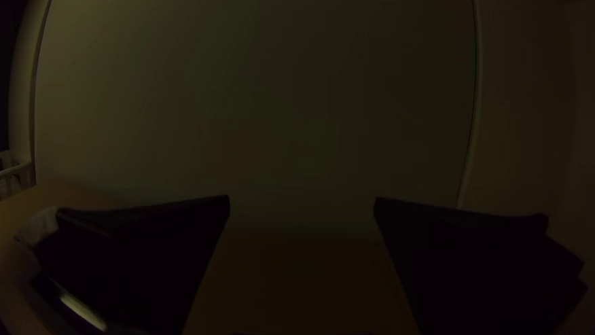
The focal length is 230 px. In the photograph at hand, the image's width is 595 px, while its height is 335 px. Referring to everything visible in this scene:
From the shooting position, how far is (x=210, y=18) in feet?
1.58

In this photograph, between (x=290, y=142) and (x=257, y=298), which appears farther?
(x=290, y=142)

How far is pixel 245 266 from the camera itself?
1.438ft

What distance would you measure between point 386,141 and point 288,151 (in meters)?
0.25

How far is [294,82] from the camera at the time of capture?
1.741ft

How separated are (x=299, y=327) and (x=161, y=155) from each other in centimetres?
53.5

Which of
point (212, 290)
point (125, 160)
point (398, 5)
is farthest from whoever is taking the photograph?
point (125, 160)

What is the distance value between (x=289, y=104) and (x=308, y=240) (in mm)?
338

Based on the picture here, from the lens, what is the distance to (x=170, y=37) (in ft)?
1.60

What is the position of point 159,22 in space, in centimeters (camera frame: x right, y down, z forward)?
(-39.2, -39.2, 47.5)

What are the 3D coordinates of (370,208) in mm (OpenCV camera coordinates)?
(197, 114, 609)

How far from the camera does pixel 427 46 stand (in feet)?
1.67

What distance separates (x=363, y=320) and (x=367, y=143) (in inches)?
16.16

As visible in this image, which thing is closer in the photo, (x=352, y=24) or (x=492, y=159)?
(x=352, y=24)

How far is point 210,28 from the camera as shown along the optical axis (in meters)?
0.49

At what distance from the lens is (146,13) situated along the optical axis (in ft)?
1.52

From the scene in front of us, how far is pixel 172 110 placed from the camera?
53.8 centimetres

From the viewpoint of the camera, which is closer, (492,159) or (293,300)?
(293,300)

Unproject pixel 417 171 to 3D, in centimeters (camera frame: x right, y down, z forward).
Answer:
(33.2, 1.8, 59.0)

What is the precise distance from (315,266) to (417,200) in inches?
14.04

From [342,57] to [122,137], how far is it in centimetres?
66.5

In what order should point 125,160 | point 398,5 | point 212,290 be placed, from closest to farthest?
1. point 212,290
2. point 398,5
3. point 125,160

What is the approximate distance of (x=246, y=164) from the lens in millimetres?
573
